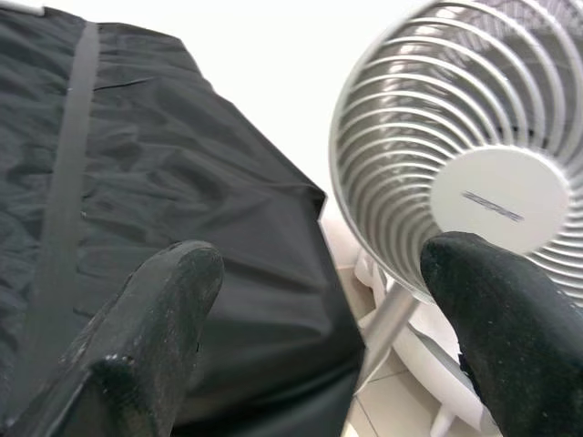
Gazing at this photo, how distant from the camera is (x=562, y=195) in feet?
0.597

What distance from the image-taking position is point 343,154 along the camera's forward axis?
0.265 m

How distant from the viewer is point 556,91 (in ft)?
0.567

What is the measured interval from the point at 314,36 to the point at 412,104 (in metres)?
0.458

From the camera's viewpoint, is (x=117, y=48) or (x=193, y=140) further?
(x=117, y=48)

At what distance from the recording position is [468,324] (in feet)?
0.267

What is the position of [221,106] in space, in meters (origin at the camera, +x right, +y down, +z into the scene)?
(-0.062, -0.096, 0.332)

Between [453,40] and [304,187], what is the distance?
0.120 metres

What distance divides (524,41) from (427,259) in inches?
5.45

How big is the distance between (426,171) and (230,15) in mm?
466

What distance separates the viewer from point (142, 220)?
19.4 cm

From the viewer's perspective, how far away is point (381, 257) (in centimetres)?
28.5

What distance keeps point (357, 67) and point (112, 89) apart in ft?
0.722

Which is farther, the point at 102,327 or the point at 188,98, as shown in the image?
the point at 188,98

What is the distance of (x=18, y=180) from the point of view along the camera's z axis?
0.197 m

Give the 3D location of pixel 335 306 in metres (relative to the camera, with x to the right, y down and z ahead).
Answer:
(0.022, 0.045, 0.177)

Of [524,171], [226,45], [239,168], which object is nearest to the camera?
[524,171]

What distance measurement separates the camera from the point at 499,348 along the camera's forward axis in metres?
0.070

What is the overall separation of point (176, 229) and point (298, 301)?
0.074m

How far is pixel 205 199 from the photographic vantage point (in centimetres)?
21.9

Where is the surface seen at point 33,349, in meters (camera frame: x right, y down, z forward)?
(-0.095, 0.050, 0.136)

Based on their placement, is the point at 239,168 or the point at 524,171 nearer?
the point at 524,171

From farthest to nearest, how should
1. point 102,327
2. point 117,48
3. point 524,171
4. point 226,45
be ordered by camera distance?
point 226,45
point 117,48
point 524,171
point 102,327
